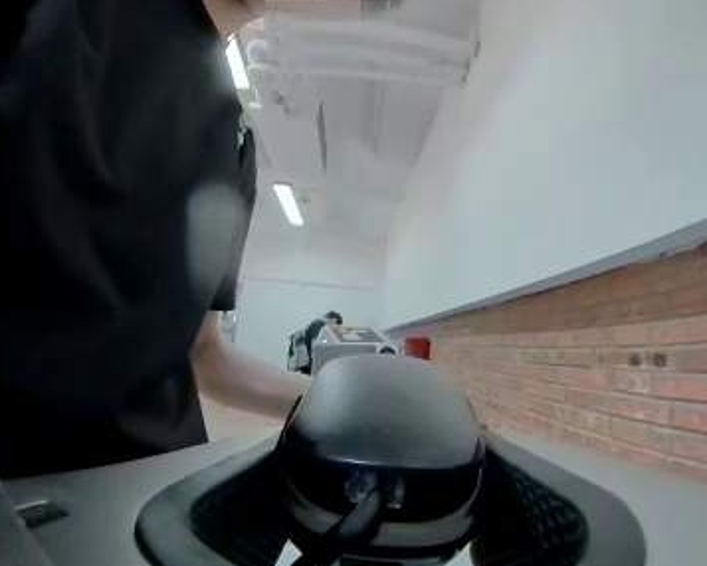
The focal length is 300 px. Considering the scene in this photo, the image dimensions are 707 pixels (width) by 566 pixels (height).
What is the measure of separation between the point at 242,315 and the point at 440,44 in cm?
415.3

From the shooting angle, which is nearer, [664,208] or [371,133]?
[664,208]

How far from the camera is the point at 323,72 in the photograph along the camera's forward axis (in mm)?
1572

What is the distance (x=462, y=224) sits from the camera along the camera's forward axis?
4.595ft

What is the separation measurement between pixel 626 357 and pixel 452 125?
160.7cm

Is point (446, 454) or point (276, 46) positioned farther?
point (276, 46)

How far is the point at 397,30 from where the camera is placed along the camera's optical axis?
4.344ft

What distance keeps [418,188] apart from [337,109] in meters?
0.971

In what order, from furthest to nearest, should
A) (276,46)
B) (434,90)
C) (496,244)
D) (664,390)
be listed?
(434,90), (276,46), (496,244), (664,390)

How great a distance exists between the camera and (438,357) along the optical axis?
1990 millimetres

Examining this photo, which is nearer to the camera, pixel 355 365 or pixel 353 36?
pixel 355 365

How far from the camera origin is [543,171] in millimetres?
730

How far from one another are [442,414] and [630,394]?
75.4 cm

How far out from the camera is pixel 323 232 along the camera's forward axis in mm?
4664

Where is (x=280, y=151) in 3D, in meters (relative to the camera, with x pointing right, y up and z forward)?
(-0.629, 1.096, 2.387)

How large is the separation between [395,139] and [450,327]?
5.714 feet

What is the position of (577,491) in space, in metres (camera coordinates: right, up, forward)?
(0.053, -0.052, 0.052)

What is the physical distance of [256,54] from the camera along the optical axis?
1467mm

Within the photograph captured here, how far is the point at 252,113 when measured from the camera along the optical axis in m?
1.972

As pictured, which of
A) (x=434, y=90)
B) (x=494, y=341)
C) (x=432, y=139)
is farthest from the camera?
(x=432, y=139)

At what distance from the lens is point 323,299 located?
450.4 cm

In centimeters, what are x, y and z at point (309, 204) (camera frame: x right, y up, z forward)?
(-58.1, 102.2, 387.3)

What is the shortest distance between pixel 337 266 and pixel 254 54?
3325mm
